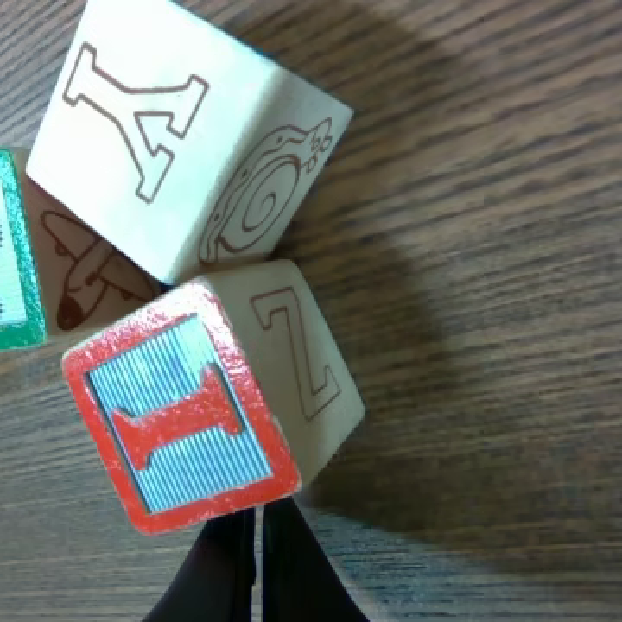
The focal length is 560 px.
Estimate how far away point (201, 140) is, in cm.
6.7
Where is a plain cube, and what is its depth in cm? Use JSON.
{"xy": [187, 139], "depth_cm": 6.8}
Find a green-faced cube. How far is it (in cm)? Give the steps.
Location: (23, 279)
Opposite edges: (4, 149), (47, 339)
Size in the image = √((47 - 4)² + (339 - 149)²) = 195 px
Real size ≈ 2.8 cm
Distance from the camera = focal length × real size / size in the image = 560 × 2.8 / 195 = 8.0 cm
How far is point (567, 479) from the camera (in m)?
0.083
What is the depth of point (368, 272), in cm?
9.1
